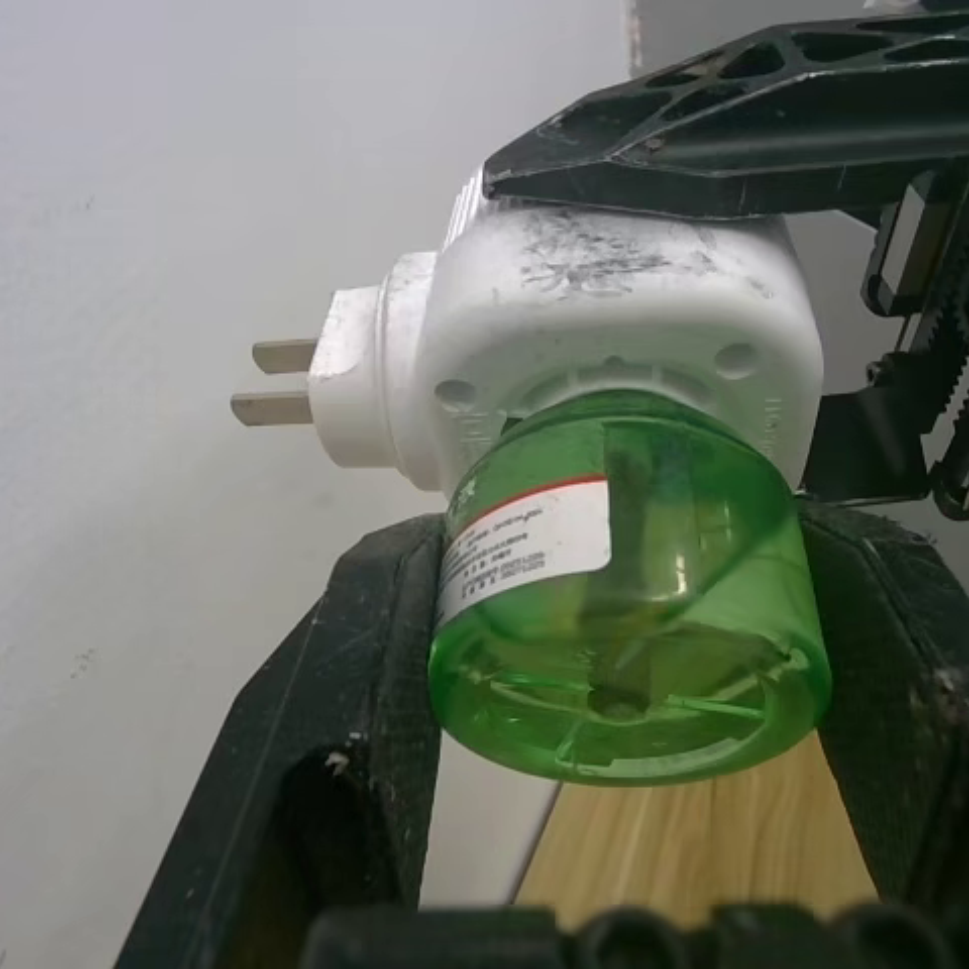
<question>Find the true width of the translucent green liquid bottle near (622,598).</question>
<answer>3.7 cm.</answer>
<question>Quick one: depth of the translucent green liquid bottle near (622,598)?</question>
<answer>7.1 cm.</answer>
